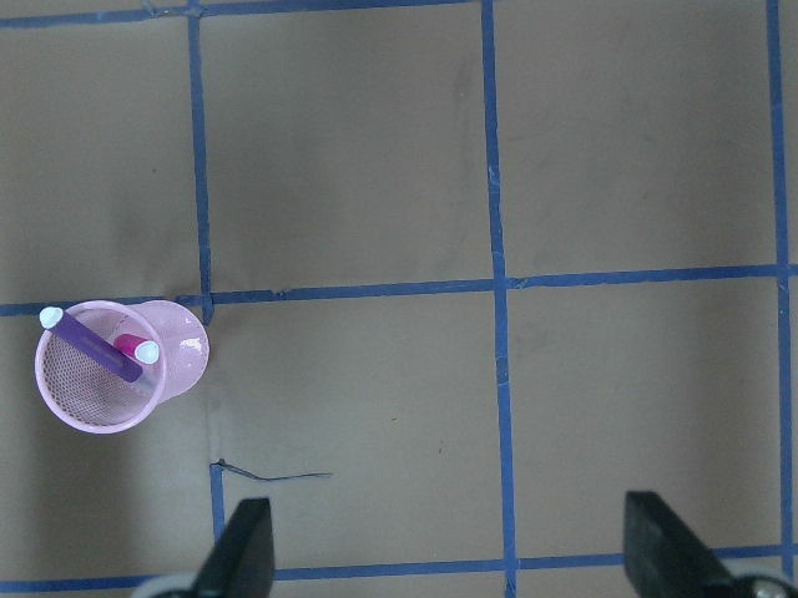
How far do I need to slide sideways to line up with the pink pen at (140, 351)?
left: 7.3 inches
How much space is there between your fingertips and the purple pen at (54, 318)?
approx. 12.5 inches
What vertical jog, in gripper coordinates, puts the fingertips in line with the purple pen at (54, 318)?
up: 0.9 inches
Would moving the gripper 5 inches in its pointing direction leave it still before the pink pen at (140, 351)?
yep
